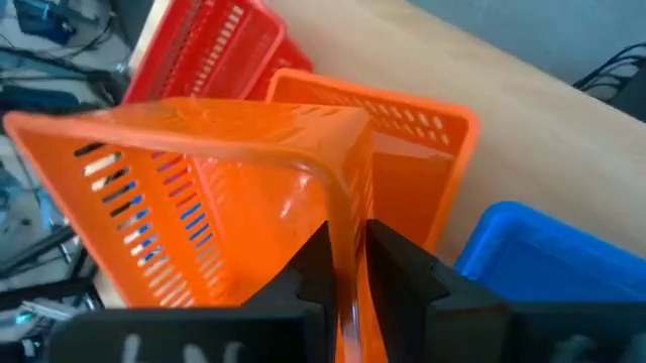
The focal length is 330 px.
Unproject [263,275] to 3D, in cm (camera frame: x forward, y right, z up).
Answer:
(18.0, -3.2, -5.3)

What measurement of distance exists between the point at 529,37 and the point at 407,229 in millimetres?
1087

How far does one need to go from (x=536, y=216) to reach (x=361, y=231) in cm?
6.6

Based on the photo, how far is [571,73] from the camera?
91.0cm

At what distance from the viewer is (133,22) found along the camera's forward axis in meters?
1.584

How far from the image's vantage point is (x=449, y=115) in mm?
127

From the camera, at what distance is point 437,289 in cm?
6.1

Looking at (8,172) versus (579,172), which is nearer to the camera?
(579,172)

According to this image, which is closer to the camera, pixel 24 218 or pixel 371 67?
pixel 371 67

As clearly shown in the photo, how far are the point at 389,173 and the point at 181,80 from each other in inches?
8.15

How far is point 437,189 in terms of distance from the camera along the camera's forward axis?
0.536 feet

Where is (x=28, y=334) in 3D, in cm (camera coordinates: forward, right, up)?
(68.1, -62.3, -32.9)

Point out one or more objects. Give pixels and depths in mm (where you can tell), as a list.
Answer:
- red basket (207, 50): 277 mm
- blue basket (546, 252)
- tilted orange basket (201, 203)

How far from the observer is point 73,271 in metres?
0.679

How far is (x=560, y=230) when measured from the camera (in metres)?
0.106

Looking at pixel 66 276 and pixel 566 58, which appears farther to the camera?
pixel 566 58

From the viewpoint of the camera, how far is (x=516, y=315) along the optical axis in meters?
0.036

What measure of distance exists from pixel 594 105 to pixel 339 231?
16.3 cm
